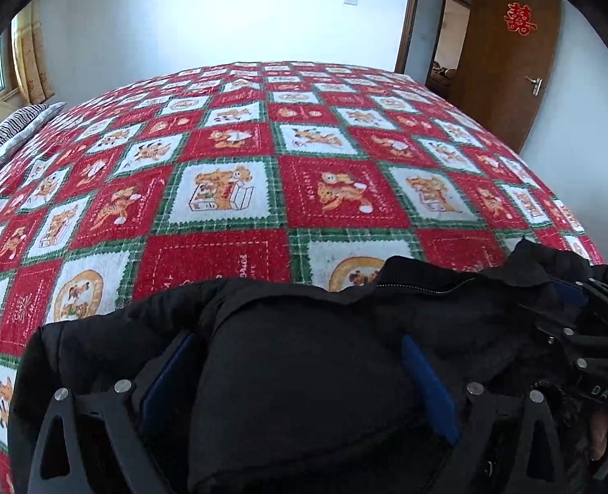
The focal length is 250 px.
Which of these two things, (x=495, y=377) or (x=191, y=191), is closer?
(x=495, y=377)

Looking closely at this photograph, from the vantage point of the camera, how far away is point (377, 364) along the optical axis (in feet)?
0.287

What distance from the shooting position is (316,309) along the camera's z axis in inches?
4.07

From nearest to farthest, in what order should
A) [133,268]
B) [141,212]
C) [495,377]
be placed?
[495,377] → [133,268] → [141,212]

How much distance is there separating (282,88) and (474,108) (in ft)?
6.551

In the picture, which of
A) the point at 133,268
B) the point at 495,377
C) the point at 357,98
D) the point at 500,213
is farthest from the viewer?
the point at 357,98

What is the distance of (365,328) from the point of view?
0.337ft

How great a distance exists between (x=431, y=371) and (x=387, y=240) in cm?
11.3

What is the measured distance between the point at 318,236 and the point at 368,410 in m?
0.118

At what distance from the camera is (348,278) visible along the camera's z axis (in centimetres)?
15.2

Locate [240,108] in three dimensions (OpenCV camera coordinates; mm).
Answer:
(-95, -212, 332)

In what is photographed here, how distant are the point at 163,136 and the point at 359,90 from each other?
414 millimetres

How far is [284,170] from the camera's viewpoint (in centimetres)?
21.6

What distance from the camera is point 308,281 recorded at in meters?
0.147

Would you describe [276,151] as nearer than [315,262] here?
No

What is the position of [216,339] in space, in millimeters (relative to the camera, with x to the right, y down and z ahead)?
(-36, 38, 94)

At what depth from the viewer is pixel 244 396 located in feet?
0.223

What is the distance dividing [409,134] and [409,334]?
31.9cm

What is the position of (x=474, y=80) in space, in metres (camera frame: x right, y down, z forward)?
(1.414, -1.413, 1.369)

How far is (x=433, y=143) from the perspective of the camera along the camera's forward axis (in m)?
0.317

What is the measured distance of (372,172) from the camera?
23.2cm

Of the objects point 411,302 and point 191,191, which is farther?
point 191,191

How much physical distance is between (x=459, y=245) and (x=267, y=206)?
16.0cm
